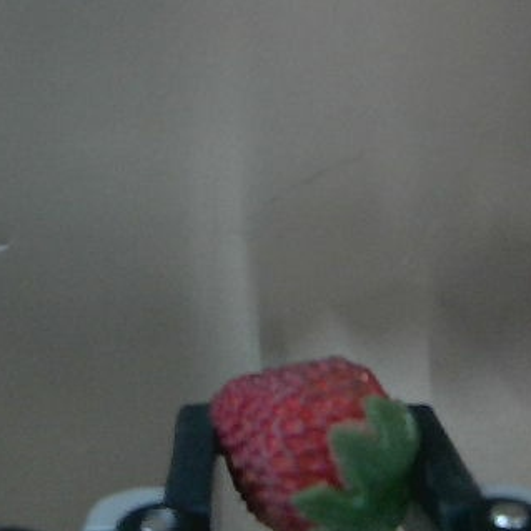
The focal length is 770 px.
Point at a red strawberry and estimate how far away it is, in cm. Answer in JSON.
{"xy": [318, 446], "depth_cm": 12.8}
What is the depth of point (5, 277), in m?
0.189
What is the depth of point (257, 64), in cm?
17.3
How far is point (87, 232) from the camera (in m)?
0.184
